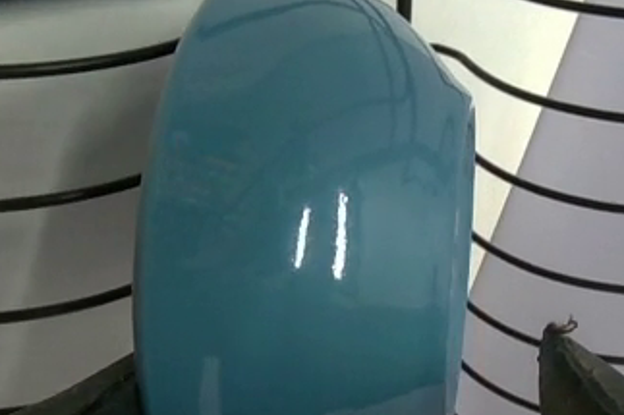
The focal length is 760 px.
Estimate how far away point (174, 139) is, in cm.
10.2
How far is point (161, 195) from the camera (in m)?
0.101
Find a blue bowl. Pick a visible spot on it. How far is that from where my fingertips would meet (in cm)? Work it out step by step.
Where the fingertips would meet: pixel (364, 349), depth ~ 14.9 cm
Blue bowl: pixel (306, 238), depth ~ 10.3 cm
Forward = object depth - fingertip depth = 10.3 - 14.9 = -4.6 cm
Right of the fingertips ~ -0.6 cm
Down from the fingertips ~ -2.1 cm
Distance = sqrt(forward**2 + right**2 + down**2) = sqrt((-4.6)**2 + (-0.6)**2 + (-2.1)**2) = 5.1 cm
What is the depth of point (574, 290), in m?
0.339
